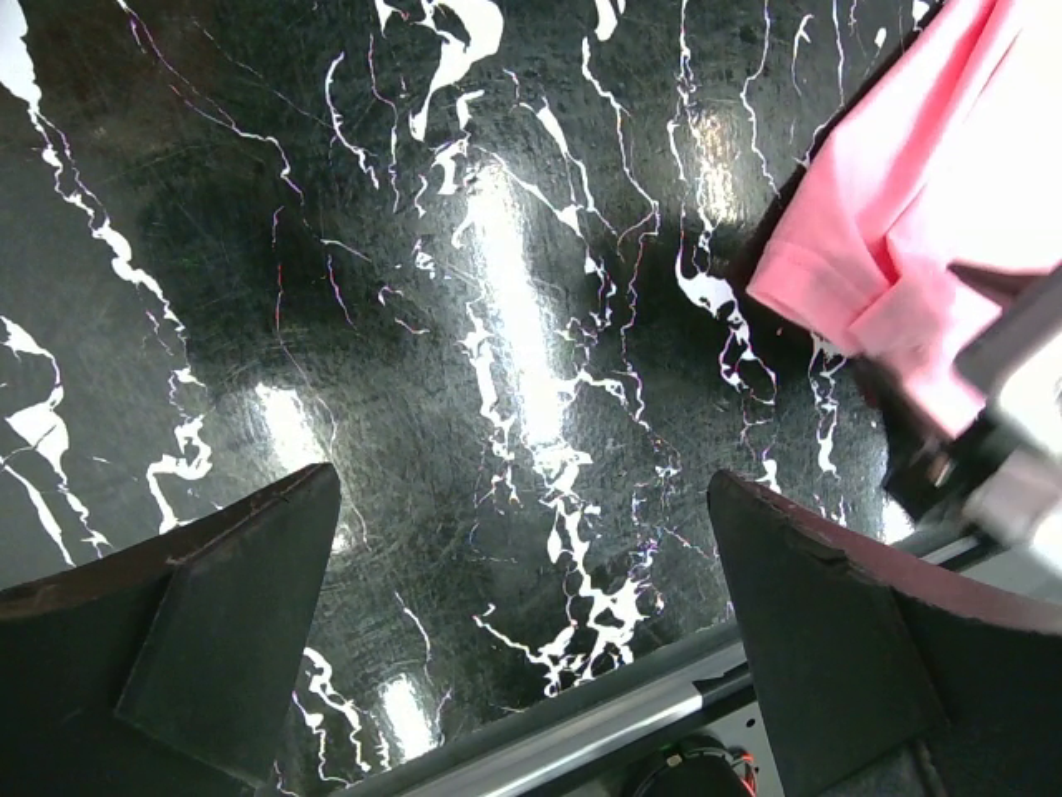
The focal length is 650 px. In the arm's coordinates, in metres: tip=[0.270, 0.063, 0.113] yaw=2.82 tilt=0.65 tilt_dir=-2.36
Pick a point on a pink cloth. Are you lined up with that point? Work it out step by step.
Pink cloth: pixel (938, 175)
Where the gripper would land if it went straight down: (437, 379)
Offset right in the image ≈ 0.219 m
Offset up in the image ≈ 0.079 m
Image right, in the arm's axes = (cos(yaw), sin(yaw)) = (cos(2.82), sin(2.82)) = (-0.949, 0.316)
Image up, in the arm's axes = (-sin(yaw), cos(yaw)) = (-0.316, -0.949)
Move = offset right × image right + offset up × image up = 0.219 × (-0.949, 0.316) + 0.079 × (-0.316, -0.949) = (-0.233, -0.006) m
Target = tip + move = (0.270, 0.063) + (-0.233, -0.006) = (0.037, 0.057) m
Distance to move = √((-0.233)² + (-0.006)²) = 0.233 m
Lined up (within 0.02 m)? 0.233 ≥ 0.02, so no
